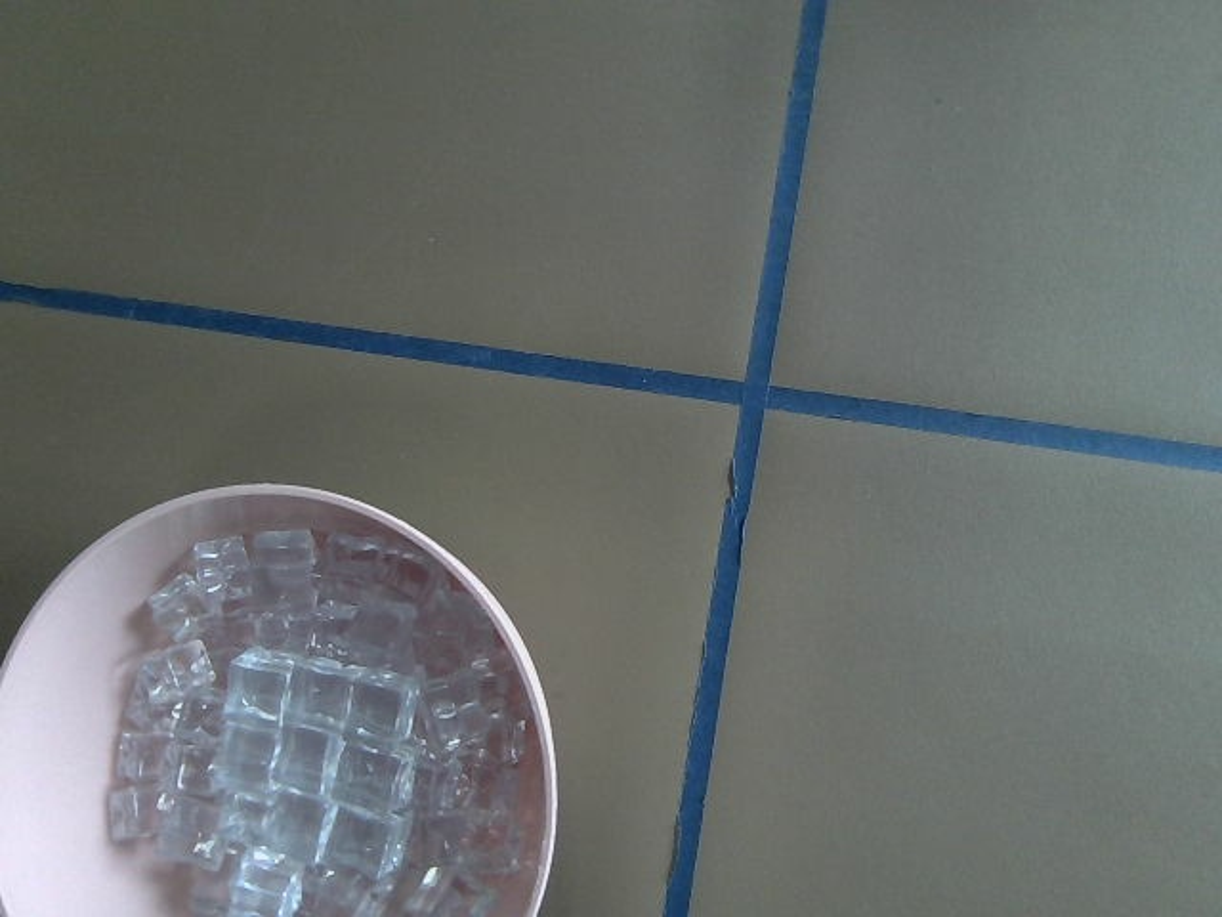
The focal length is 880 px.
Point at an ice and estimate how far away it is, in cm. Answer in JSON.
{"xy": [134, 807], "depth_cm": 34.3}
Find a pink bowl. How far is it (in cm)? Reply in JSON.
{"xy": [65, 677], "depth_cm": 32.7}
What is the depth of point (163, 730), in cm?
34.6
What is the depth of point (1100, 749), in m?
0.355
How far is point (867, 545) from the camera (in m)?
0.369
